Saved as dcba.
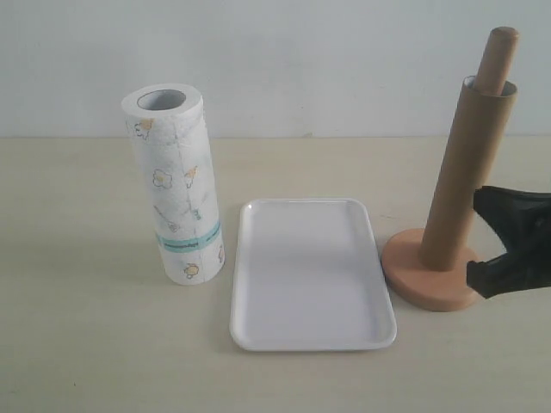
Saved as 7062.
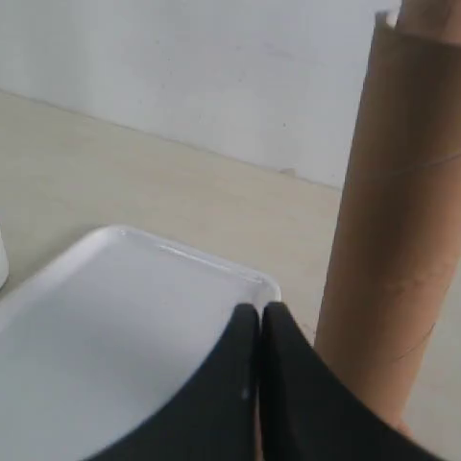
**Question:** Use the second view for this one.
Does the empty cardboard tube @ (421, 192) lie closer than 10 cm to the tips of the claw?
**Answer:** yes

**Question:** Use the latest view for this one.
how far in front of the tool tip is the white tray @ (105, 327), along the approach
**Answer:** For the fingertips to be even with the white tray @ (105, 327), the arm must advance 21.1 cm.

